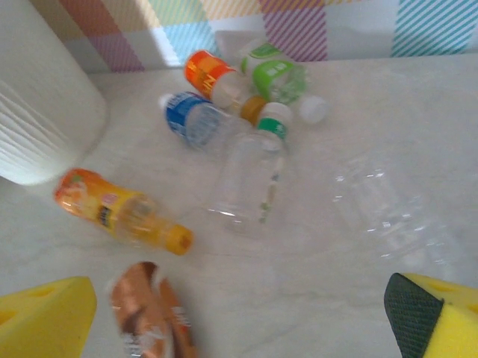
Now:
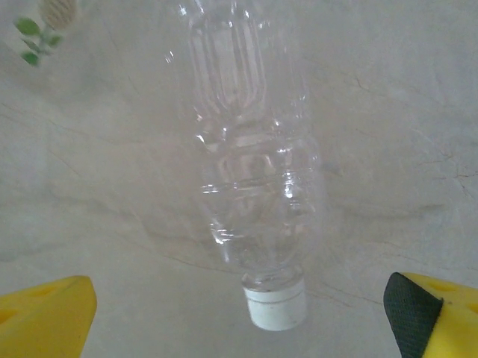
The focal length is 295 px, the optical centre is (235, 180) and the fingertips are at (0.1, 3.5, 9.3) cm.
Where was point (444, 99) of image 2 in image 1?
out of view
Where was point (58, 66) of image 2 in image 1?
[269, 221]
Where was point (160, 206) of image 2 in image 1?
[352, 286]
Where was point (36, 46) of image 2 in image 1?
[265, 214]
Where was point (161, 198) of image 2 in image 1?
[352, 279]
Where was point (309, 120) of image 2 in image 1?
[427, 208]
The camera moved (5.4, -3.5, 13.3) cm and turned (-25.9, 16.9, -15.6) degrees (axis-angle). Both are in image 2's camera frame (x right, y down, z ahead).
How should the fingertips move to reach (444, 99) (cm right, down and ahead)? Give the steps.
Same point in image 1: out of view, so can't triangulate
Depth: about 19.4 cm
Right of the camera: about 14.0 cm
Down from the camera: about -5.4 cm
Offset = (right, down, depth) - fingertips = (14.0, -5.4, 19.4) - (0.1, 3.5, 9.3) = (13.9, -8.9, 10.1) cm
Would closing now pinch that exact spot? no
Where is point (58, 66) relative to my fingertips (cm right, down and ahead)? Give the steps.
Same point in image 1: (269, 221)
Lens distortion: small
Without the rotation = (269, 221) rotated by (25.9, -16.9, 15.6) degrees = (187, 80)
Shift in x = 187 - 58 = 129 px
Pixels from centre = 187 - 235 = -48 px
Depth = (focal length * move right - pixels from centre * move ahead) / shift = (295 * 5.4 - (-48) * 13.3) / 129 = (1593 - (-638.4)) / 129 = 2231.4 / 129 = 17.3 cm
Right of the camera: about -10.5 cm
Down from the camera: about -6.8 cm
Offset = (right, down, depth) - fingertips = (-10.5, -6.8, 17.3) - (0.1, 3.5, 9.3) = (-10.6, -10.3, 8.0) cm
Would closing now pinch that exact spot? no
